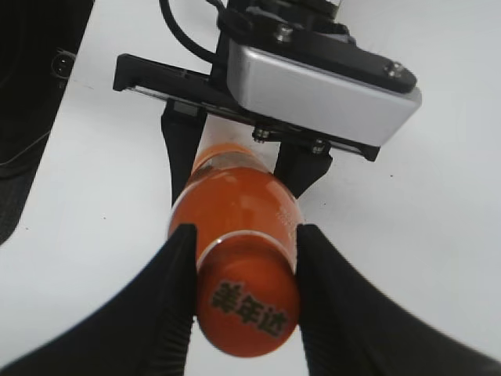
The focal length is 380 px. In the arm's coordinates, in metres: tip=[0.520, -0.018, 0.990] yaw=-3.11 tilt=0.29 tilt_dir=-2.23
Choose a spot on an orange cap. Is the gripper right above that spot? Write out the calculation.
Orange cap: at (247, 307)
Where the gripper would land: (248, 254)
Error right in the image ~ -0.004 m
Error up in the image ~ -0.007 m
Image right, in the arm's axes = (cos(yaw), sin(yaw)) = (cos(-3.11), sin(-3.11)) = (-1.000, -0.032)
Image up, in the arm's axes = (-sin(yaw), cos(yaw)) = (0.032, -1.000)
Move = error right * image right + error up * image up = -0.004 * (-1.000, -0.032) + (-0.007) * (0.032, -1.000) = (0.004, 0.007) m
Goal = tip + move = (0.520, -0.018) + (0.004, 0.007) = (0.524, -0.011) m
Distance to move = sqrt(0.004**2 + 0.007**2) = 0.008 m
Lined up (within 0.02 m)? 0.008 < 0.02, so yes
